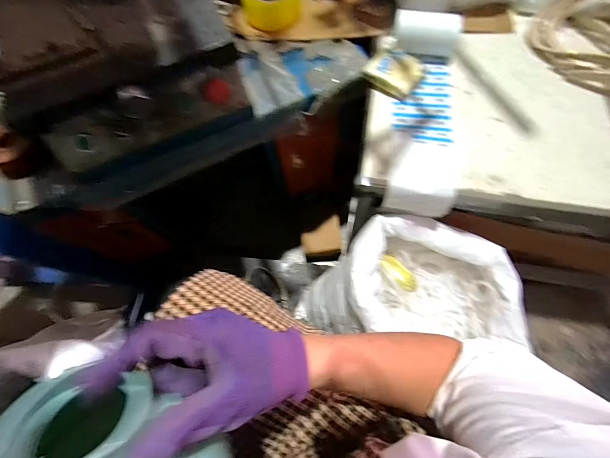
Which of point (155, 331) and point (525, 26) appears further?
point (525, 26)

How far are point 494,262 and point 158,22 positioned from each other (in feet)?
2.348

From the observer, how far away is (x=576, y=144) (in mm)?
508

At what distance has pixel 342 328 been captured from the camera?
615mm

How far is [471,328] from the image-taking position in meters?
0.594

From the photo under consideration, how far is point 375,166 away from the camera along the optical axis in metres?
0.514

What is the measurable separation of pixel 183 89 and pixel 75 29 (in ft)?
0.557

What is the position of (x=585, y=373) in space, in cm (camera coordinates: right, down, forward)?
(77.9, 40.2, 80.7)

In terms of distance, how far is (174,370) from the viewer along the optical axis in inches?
8.36

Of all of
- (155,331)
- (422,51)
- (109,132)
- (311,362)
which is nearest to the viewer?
(155,331)

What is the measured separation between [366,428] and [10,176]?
0.737 metres

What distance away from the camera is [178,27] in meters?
0.448

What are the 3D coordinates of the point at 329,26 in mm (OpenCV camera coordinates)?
(53, -443, 638)

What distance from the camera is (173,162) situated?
0.597 meters

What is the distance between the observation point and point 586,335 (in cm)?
80.1

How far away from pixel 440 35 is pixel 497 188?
30.6 centimetres

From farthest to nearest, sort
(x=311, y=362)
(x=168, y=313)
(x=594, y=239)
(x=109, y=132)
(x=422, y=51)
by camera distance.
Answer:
1. (x=594, y=239)
2. (x=422, y=51)
3. (x=109, y=132)
4. (x=168, y=313)
5. (x=311, y=362)

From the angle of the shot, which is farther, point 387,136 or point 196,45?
point 387,136

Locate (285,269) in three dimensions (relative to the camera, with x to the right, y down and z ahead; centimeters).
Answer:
(-6.4, 13.0, 94.2)

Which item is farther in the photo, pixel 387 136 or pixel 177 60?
pixel 387 136

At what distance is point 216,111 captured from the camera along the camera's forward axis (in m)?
0.522

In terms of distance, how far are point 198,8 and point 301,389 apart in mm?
558

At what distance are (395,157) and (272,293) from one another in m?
0.525
